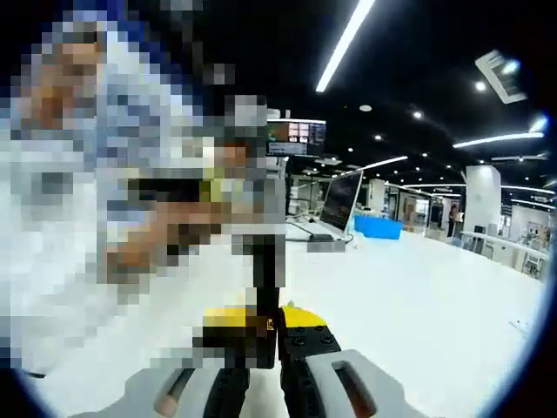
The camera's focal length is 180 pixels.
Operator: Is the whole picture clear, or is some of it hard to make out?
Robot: The left part is heavily pixelated, while the right side is clearer.
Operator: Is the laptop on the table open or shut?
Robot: Open
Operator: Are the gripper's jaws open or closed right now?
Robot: The jaws look closed or very nearly closed, though pixelation hides part of them.
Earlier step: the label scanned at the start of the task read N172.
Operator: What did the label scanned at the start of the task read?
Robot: The label scanned at the start read N172.
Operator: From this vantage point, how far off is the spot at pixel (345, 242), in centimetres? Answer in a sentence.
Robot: The distance between the lens and the spot at pixel (345, 242) is 59.9 cm.
